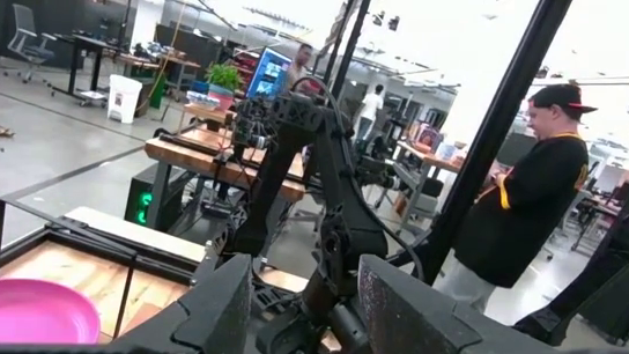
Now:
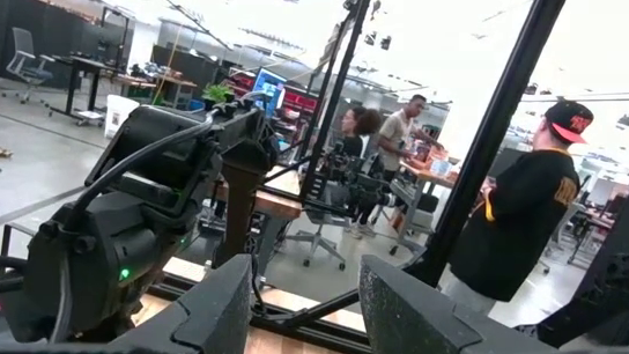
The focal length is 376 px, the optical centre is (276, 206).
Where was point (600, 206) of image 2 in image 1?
[607, 193]
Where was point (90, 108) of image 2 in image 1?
[93, 88]
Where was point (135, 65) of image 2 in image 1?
[138, 44]
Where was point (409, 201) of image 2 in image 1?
[414, 186]
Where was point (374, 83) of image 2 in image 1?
[380, 66]
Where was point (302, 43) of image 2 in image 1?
[307, 23]
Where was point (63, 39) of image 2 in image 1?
[64, 17]
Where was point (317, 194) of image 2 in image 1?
[321, 177]
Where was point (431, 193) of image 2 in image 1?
[436, 178]
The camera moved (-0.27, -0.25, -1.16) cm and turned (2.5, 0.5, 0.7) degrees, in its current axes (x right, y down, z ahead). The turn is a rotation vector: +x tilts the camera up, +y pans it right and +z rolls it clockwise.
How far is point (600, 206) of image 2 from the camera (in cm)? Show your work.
In image 1: (607, 193)
Lens distortion: small
Without the rotation = (607, 193) rotated by (-2.5, -0.5, -0.7) degrees = (601, 205)
Disparity in x = 601 - 600 = 1 px, too small to triangulate
Depth by eye ≈ 481.4 cm
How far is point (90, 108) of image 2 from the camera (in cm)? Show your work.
In image 1: (93, 88)
Lens distortion: small
Without the rotation = (93, 88) rotated by (-2.5, -0.5, -0.7) degrees = (90, 108)
Disparity in x = 90 - 90 = 0 px, too small to triangulate
Depth by eye ≈ 571.7 cm
